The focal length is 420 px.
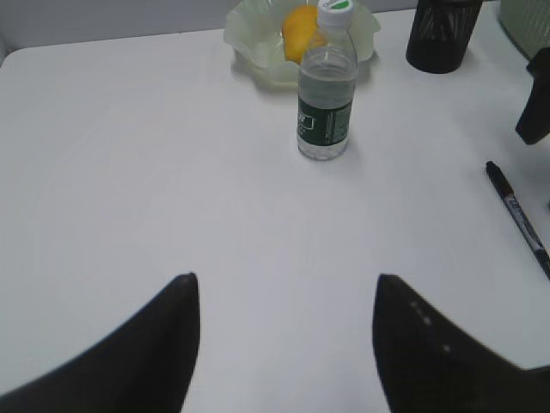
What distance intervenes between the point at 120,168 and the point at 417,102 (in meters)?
0.373

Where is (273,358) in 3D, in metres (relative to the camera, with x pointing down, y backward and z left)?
(0.133, -0.339, 0.001)

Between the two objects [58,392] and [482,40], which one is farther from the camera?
[482,40]

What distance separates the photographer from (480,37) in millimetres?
644

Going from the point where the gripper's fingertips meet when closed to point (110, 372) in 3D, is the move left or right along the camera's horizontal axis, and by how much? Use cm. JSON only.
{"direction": "left", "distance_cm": 3.1}

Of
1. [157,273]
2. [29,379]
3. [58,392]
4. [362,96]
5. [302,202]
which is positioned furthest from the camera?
[362,96]

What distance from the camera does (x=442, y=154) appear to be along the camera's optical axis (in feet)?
1.589

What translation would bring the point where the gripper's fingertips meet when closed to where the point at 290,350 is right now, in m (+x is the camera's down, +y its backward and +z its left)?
(0.093, -0.222, -0.009)

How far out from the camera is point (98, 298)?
1.230ft

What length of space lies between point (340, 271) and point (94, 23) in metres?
0.524

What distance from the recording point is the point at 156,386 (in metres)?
0.086

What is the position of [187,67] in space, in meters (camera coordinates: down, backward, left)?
(-0.176, -0.604, 0.124)

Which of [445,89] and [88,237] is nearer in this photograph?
[88,237]

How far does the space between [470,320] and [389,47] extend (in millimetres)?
421

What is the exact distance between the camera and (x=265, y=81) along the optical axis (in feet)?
1.898

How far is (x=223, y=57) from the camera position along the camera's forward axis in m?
0.620

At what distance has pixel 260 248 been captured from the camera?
40.6 centimetres

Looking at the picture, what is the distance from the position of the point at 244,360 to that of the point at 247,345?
0.012 m

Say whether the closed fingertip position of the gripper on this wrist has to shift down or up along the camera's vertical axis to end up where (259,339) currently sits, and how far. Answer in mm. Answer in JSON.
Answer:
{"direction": "down", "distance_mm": 86}

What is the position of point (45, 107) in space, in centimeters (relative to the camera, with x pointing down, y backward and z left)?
(-10.8, -55.0, 29.5)

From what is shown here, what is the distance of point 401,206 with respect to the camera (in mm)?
436

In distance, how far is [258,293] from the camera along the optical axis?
1.230ft

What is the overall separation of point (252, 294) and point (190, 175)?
161mm

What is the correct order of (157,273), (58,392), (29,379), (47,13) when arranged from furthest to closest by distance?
(47,13)
(157,273)
(29,379)
(58,392)

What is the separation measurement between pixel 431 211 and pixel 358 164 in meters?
0.093

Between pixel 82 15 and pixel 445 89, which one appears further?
pixel 82 15

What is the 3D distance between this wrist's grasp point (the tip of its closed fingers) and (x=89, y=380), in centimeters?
6.0
